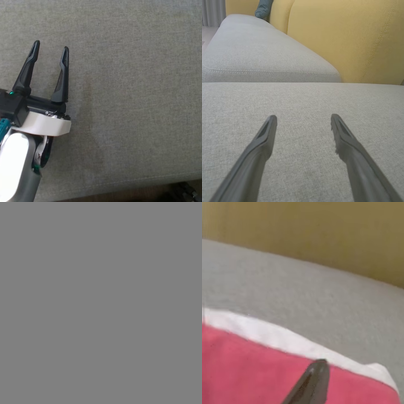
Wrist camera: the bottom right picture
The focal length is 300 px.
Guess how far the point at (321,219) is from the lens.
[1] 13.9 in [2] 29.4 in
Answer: 1
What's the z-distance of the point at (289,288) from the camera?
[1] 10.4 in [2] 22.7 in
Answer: 1
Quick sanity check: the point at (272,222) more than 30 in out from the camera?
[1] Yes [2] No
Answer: 2
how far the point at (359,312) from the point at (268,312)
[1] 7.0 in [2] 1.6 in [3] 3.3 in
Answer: 3
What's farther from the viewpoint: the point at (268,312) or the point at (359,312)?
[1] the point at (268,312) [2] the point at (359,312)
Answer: 2
